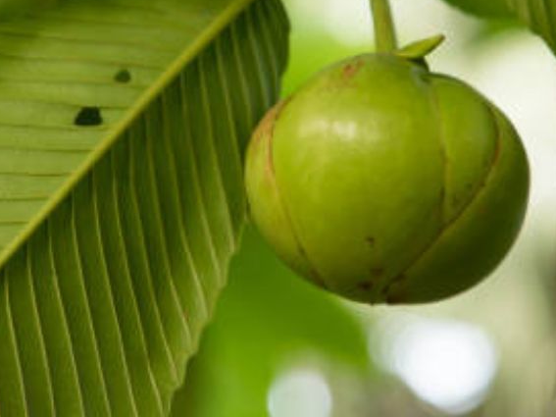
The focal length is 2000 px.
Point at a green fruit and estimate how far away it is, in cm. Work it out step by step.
Location: (388, 182)
Opposite edges: (247, 157), (524, 205)
Size in pixels = √((524 - 247)² + (205 - 157)²) = 281 px
True size ≈ 8.4 cm
Depth = focal length × true size / size in pixels = 2000 × 8.4 / 281 = 59.8 cm
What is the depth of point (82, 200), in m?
0.64
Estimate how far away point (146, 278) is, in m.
0.65
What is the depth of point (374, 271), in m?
0.60
